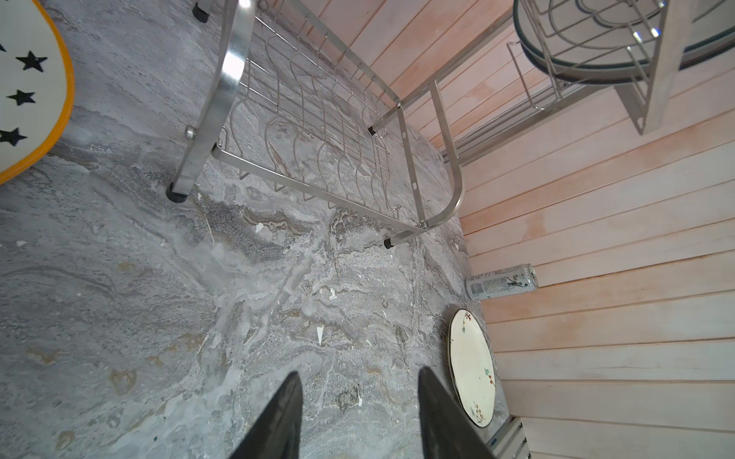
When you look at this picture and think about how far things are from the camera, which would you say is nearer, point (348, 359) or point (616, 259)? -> Point (348, 359).
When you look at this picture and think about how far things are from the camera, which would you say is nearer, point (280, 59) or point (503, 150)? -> Point (280, 59).
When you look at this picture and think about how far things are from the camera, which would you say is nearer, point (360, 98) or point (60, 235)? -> Point (60, 235).
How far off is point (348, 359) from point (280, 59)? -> 41.8 centimeters.
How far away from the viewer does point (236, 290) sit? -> 24.5 centimeters.
